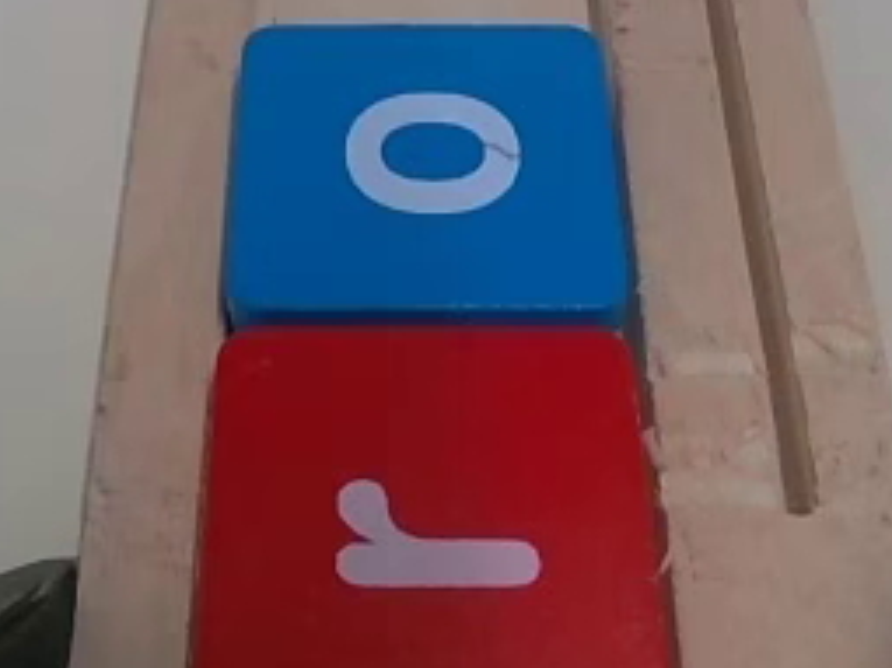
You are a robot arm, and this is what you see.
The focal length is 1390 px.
Grasp planning: width of the blue block at (425, 166)?

approx. 3.1 centimetres

